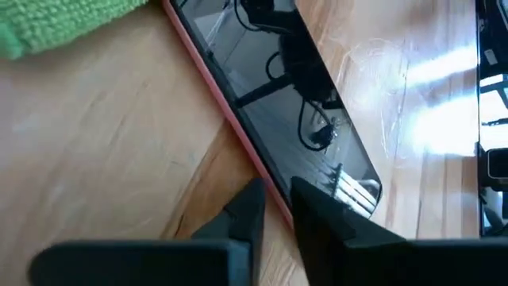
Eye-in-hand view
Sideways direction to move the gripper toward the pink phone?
left
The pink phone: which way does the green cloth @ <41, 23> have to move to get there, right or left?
right
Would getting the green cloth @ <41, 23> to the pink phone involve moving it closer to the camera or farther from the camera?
farther
